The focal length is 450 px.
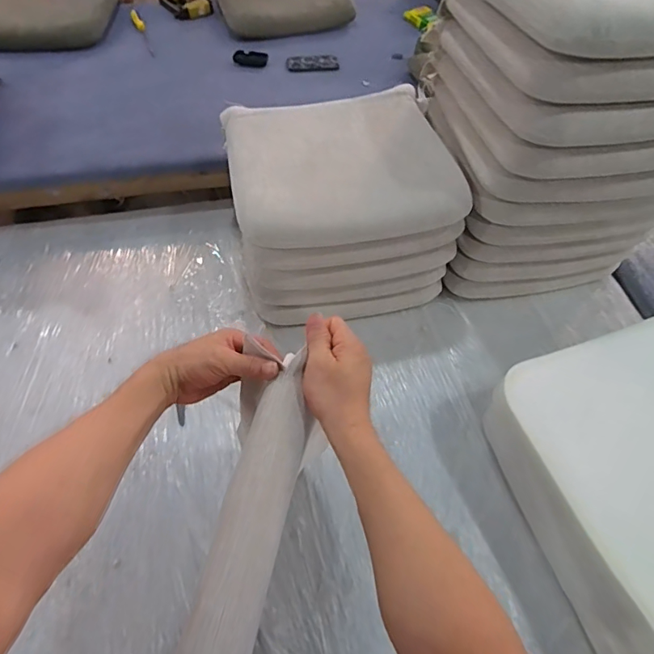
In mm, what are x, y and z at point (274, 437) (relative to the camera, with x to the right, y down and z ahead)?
(-52, 109, 446)

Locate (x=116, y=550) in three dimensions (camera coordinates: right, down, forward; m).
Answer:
(-0.361, 0.384, 0.766)

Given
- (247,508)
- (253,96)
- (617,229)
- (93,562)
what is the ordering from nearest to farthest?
(247,508)
(93,562)
(617,229)
(253,96)

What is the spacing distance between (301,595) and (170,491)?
29.7 cm

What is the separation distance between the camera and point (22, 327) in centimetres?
101.8

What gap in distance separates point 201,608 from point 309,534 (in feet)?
1.547

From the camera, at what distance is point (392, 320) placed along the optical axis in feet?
3.495

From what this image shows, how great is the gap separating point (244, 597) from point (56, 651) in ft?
1.797

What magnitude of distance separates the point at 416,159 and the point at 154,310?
671 mm

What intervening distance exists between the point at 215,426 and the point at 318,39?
1.346 meters

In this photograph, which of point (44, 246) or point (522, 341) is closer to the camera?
point (522, 341)

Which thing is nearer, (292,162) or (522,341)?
(292,162)

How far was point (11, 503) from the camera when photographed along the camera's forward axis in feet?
1.098

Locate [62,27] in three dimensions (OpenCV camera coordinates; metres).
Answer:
(-0.883, -1.002, 1.488)

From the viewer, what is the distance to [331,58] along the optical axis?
146.0 cm

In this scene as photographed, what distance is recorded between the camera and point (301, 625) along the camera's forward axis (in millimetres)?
718

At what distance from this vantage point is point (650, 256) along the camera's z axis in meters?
1.211

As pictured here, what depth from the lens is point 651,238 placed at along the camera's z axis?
1.263m

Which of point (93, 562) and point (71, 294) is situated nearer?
point (93, 562)

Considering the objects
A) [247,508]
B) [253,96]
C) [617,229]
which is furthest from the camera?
[253,96]

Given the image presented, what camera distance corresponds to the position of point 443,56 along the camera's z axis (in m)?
0.949

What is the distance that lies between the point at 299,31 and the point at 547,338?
132.2cm

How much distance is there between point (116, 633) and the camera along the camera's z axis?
2.311 feet
